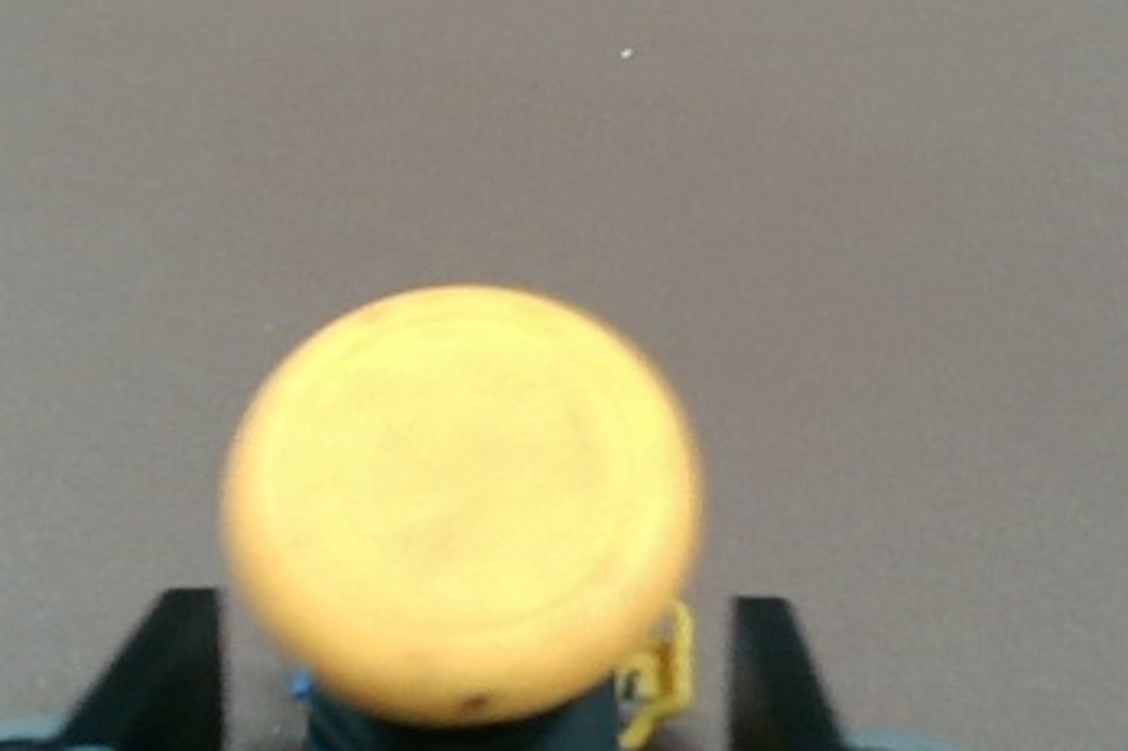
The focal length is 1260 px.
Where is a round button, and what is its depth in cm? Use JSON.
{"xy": [459, 476], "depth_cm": 11.5}
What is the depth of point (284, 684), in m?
0.168
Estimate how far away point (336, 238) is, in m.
0.234
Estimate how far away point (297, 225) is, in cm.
23.6
